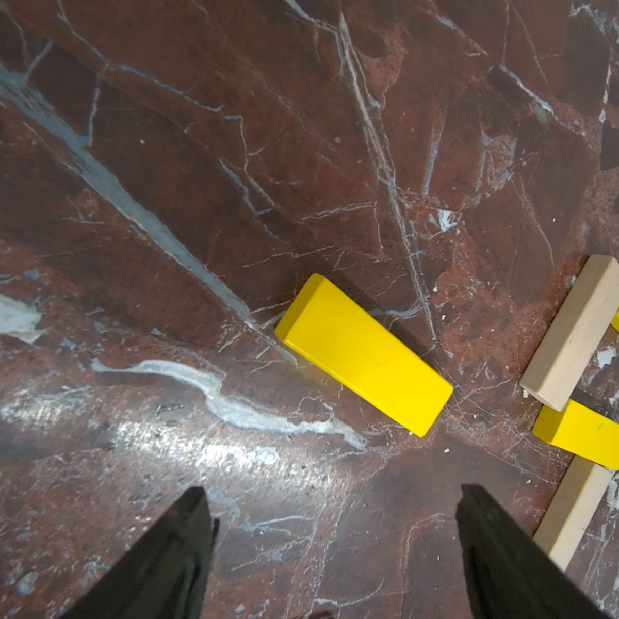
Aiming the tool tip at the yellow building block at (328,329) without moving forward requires 0.3 centimeters to the left and 1.6 centimeters up.
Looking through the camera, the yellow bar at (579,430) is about 22.7 centimeters away.
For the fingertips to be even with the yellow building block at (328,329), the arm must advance 6.1 centimeters.
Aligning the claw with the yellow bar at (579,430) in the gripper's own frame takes 16.0 centimeters to the right and 8.2 centimeters down.
